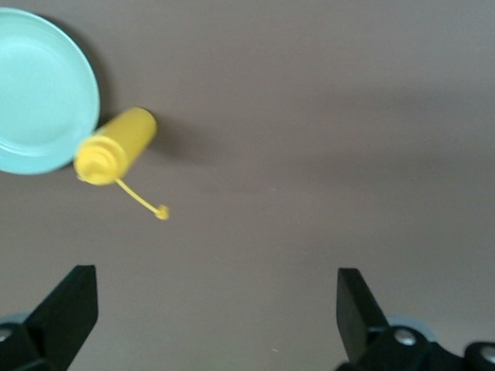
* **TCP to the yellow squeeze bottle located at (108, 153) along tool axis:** 21 centimetres
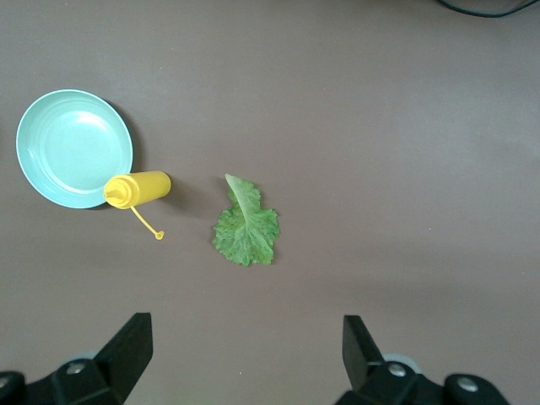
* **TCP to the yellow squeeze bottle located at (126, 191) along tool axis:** 28 centimetres
